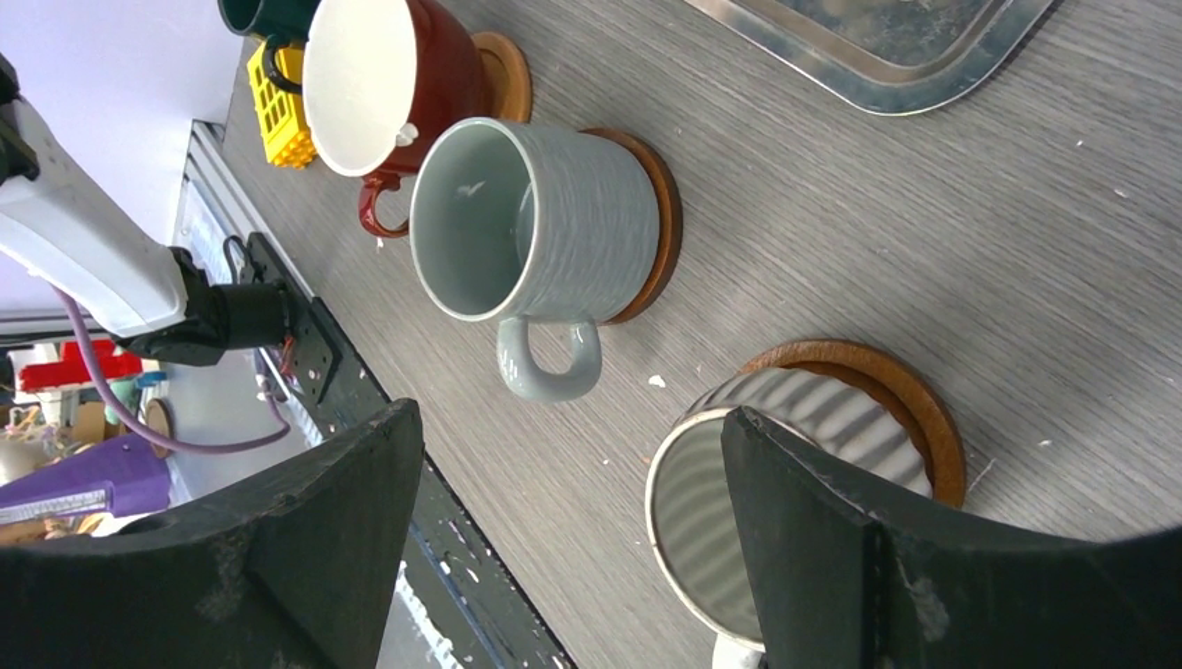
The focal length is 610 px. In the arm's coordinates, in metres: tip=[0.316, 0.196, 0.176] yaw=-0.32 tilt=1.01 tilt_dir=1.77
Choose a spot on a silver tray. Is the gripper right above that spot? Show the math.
Silver tray: pixel (901, 55)
Going straight down, the gripper lands at: (748, 376)
Gap right in the picture ≈ 0.043 m
Gap up in the picture ≈ 0.127 m
Picture right, in the arm's axes = (cos(yaw), sin(yaw)) = (cos(-0.32), sin(-0.32)) = (0.949, -0.315)
Picture up, in the arm's axes = (-sin(yaw), cos(yaw)) = (0.315, 0.949)
Move = gap right × picture right + gap up × picture up = 0.043 × (0.949, -0.315) + 0.127 × (0.315, 0.949) = (0.081, 0.107) m
Goal = tip + move = (0.316, 0.196) + (0.081, 0.107) = (0.397, 0.303) m
Length of the move = √(0.081² + 0.107²) = 0.134 m
Lined up (within 0.02 m)? 0.134 ≥ 0.02, so no
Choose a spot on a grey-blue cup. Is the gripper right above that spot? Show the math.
Grey-blue cup: pixel (540, 278)
Going straight down, the gripper lands at: (748, 376)
Gap right in the picture ≈ -0.081 m
Gap up in the picture ≈ 0.040 m
Picture right, in the arm's axes = (cos(yaw), sin(yaw)) = (cos(-0.32), sin(-0.32)) = (0.949, -0.315)
Picture up, in the arm's axes = (-sin(yaw), cos(yaw)) = (0.315, 0.949)
Move = gap right × picture right + gap up × picture up = -0.081 × (0.949, -0.315) + 0.040 × (0.315, 0.949) = (-0.064, 0.063) m
Goal = tip + move = (0.316, 0.196) + (-0.064, 0.063) = (0.252, 0.259) m
Length of the move = √((-0.064)² + 0.063²) = 0.090 m
Lined up (within 0.02 m)? 0.090 ≥ 0.02, so no
